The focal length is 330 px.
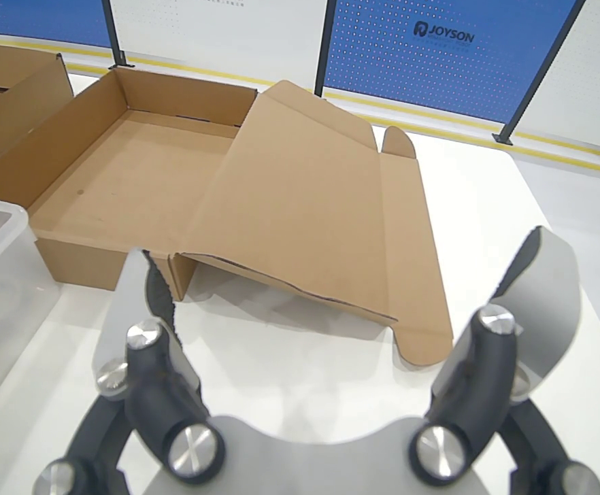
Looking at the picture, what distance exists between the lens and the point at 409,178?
0.471 metres

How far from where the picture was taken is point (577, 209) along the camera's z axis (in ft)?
5.880

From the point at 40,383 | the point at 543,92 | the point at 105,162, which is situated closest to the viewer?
the point at 40,383

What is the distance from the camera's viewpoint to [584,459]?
0.247m

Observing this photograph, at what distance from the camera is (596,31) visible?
1714 millimetres

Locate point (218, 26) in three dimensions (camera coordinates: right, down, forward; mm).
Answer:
(-551, -1483, 2121)

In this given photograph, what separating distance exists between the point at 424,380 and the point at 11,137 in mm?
579

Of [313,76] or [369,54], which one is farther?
[313,76]

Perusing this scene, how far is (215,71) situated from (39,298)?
8.223 feet

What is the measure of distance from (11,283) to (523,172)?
248.9cm

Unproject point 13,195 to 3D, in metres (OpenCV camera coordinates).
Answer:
(-0.302, -0.055, 0.346)

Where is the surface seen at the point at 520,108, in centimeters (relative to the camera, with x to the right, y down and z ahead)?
(160.1, -100.5, 215.9)

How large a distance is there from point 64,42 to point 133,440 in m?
3.100

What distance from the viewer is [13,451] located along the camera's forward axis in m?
0.224

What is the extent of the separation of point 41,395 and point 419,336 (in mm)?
313

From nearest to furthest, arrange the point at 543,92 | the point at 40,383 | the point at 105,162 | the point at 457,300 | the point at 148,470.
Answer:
the point at 148,470
the point at 40,383
the point at 457,300
the point at 105,162
the point at 543,92

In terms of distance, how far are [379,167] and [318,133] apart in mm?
103

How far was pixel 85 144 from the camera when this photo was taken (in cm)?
43.7

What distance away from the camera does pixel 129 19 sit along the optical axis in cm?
214.8

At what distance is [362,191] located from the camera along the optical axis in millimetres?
407

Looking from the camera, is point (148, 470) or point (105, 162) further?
point (105, 162)

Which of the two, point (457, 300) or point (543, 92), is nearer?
point (457, 300)

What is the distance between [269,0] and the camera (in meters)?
1.959
